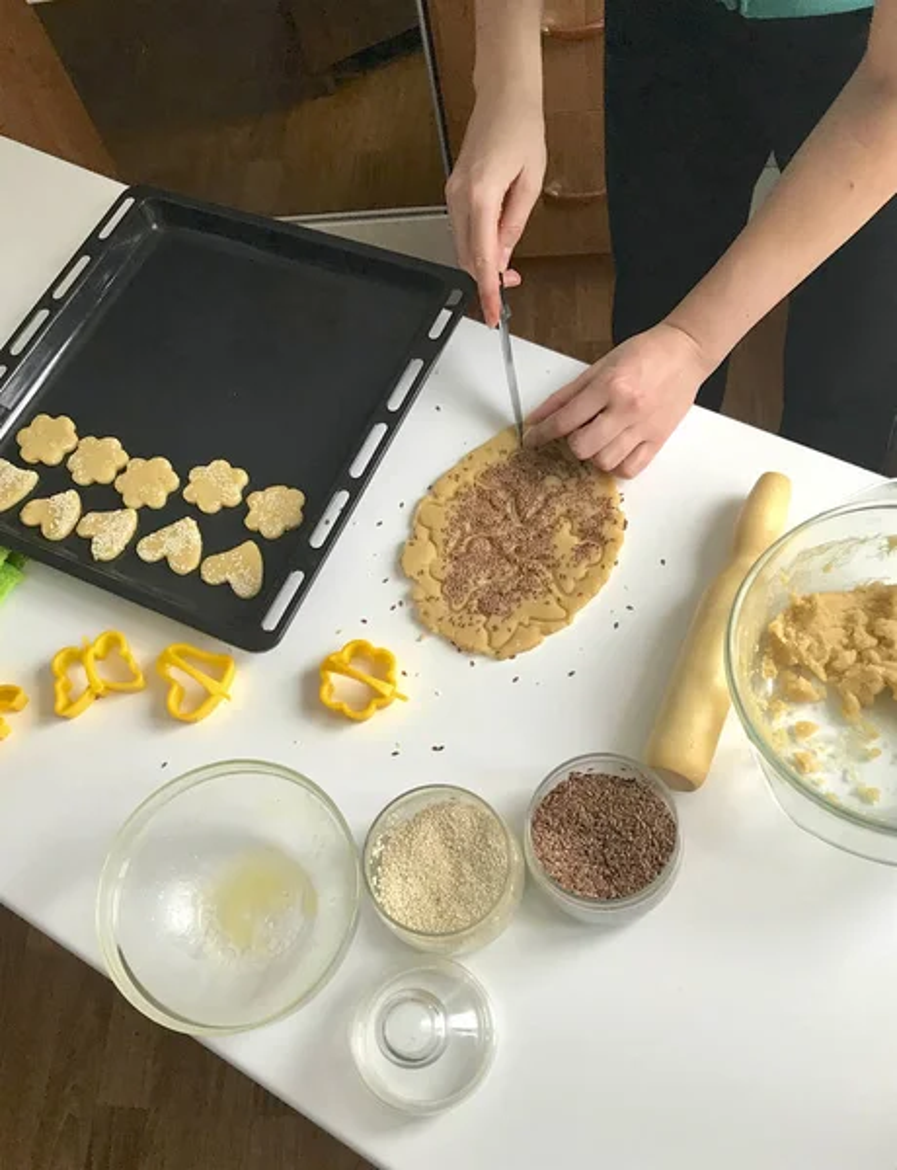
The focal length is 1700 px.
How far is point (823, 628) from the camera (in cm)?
158.1
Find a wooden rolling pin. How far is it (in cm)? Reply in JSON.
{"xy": [704, 648], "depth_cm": 160.9}
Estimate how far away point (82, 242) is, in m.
2.08
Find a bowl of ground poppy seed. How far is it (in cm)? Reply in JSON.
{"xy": [603, 839], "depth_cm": 152.3}
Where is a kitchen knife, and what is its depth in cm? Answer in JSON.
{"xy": [509, 361], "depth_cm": 184.9}
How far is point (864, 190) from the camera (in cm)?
165.9
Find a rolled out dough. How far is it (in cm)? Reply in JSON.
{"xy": [511, 546], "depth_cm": 175.3}
